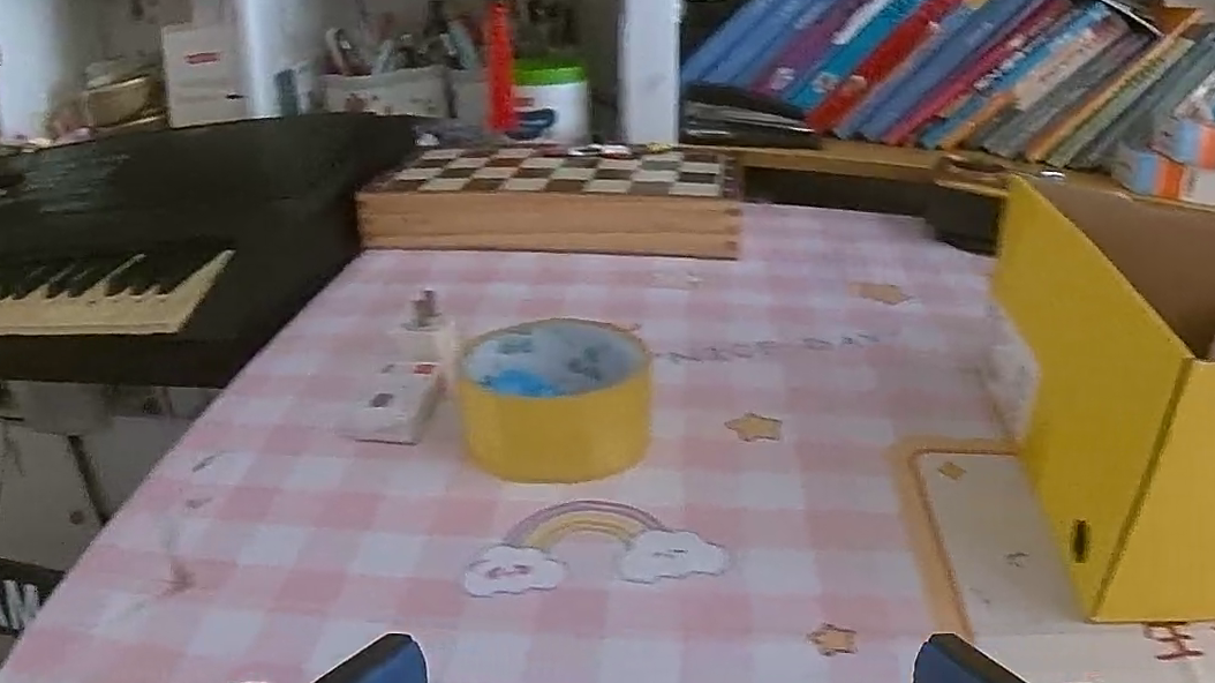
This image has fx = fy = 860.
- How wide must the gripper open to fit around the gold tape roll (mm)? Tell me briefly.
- I'd estimate 86 millimetres.
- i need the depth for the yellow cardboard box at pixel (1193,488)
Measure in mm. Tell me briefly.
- Around 267 millimetres.
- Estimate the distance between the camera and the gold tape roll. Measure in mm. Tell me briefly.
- I'd say 374 millimetres.
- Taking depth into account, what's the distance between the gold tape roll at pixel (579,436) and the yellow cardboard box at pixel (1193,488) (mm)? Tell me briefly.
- It's about 251 millimetres.
